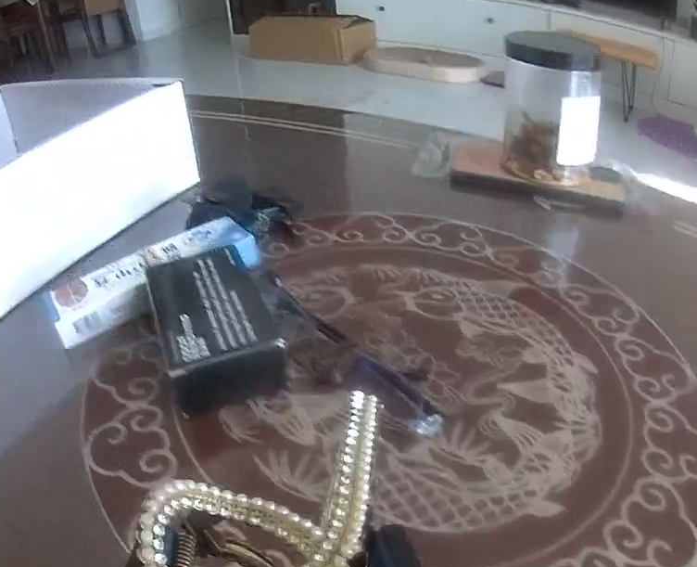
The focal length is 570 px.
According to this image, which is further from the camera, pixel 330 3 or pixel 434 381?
pixel 330 3

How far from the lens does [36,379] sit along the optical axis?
30.9 centimetres

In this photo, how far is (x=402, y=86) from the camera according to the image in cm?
254.7

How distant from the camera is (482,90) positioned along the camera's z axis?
248.0 centimetres

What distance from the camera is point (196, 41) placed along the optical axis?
12.654ft

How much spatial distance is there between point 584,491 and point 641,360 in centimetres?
11.0

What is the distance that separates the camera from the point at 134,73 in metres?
3.29

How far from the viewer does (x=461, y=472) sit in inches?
9.88

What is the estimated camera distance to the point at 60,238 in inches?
15.55

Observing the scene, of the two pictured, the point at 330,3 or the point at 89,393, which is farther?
the point at 330,3

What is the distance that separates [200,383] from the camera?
271 mm

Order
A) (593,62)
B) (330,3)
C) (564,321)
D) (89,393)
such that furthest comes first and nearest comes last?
(330,3)
(593,62)
(564,321)
(89,393)

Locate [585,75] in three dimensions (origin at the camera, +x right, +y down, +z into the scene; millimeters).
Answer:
(195, -175, 419)

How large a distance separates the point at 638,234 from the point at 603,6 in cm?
261.7

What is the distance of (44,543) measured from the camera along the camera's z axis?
0.22m

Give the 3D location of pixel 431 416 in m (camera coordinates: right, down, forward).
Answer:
(0.042, 0.065, 0.278)

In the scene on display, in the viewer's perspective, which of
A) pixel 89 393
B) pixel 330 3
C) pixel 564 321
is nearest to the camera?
pixel 89 393

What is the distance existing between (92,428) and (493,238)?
306 millimetres

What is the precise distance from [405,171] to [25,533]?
1.389 ft

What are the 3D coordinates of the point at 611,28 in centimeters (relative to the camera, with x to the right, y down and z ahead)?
(125.0, -124.1, 230.5)

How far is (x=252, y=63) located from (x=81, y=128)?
296.2 centimetres

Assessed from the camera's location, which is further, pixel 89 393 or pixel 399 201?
pixel 399 201

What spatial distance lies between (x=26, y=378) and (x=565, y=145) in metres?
0.45
